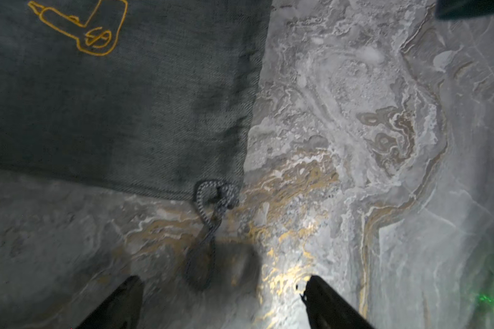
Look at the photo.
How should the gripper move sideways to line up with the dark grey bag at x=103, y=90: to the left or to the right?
Left.
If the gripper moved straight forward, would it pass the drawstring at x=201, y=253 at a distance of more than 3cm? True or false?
False.
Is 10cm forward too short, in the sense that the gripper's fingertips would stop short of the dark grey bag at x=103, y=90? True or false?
False.
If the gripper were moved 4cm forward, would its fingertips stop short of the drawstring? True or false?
False.
